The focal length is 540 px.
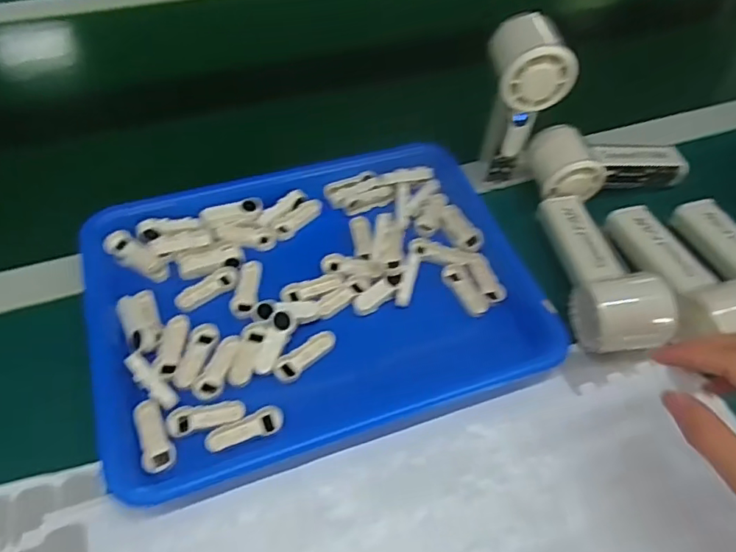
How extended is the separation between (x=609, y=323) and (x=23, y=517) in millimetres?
410

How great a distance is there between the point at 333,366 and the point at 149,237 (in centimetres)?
18.9

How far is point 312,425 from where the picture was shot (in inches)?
15.16

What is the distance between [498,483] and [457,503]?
0.106 feet

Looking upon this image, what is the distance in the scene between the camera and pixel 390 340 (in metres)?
0.43

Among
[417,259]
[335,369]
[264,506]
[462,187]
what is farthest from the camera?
[462,187]

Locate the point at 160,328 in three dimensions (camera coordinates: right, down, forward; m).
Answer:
(-0.156, 0.040, 0.411)

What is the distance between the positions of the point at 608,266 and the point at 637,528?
19.0cm

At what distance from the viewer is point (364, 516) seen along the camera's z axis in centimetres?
35.0

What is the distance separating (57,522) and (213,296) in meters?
0.18

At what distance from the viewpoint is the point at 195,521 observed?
0.34 m

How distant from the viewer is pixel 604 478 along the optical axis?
375mm

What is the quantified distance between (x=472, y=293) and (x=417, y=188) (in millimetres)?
118

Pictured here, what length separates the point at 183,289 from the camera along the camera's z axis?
43.3 cm

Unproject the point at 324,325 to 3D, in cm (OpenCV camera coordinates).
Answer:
(-3.4, 3.9, 42.6)

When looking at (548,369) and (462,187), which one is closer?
(548,369)

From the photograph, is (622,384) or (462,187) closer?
(622,384)

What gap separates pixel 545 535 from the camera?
0.36 meters

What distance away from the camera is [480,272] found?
1.519 ft

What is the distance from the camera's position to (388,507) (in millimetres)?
355

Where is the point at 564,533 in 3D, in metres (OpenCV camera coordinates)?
(0.129, 0.169, 0.358)

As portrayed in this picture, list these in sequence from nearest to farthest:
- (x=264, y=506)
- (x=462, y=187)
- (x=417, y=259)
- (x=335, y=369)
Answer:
(x=264, y=506)
(x=335, y=369)
(x=417, y=259)
(x=462, y=187)

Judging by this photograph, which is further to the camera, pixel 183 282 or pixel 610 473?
pixel 183 282
